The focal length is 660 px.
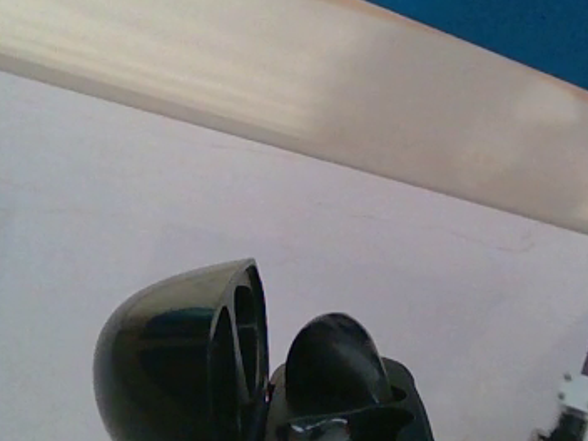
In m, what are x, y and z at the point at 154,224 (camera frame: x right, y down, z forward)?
(-0.086, 0.003, 0.417)

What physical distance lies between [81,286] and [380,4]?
32.4 centimetres

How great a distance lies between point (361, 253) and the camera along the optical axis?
1.581 feet

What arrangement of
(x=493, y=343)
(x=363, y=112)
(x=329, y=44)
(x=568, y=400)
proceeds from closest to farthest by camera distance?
(x=568, y=400) → (x=493, y=343) → (x=329, y=44) → (x=363, y=112)

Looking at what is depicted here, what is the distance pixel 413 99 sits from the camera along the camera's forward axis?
584 millimetres

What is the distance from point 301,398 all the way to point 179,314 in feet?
0.072

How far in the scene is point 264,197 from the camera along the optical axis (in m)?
0.488

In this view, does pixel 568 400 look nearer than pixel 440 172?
Yes

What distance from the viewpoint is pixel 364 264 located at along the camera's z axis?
47.1 cm

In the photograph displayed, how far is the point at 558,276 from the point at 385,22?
26.9 cm

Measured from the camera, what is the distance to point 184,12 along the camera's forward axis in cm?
50.9

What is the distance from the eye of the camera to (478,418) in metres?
0.387

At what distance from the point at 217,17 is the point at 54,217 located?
0.703 ft

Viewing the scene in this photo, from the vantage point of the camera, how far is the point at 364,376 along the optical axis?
8.1cm

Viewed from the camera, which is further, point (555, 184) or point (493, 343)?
point (555, 184)

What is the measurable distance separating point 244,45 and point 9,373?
324 mm

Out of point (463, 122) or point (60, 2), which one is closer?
point (60, 2)

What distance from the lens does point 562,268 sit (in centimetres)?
59.0

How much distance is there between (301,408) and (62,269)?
306 mm

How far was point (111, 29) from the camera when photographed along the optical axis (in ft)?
1.669

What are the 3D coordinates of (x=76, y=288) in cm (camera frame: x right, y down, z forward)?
(-11.4, 3.6, 35.1)

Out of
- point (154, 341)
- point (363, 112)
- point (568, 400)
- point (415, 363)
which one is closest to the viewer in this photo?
point (154, 341)

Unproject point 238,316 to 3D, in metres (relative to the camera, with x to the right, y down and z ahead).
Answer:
(-0.008, 0.013, 0.090)
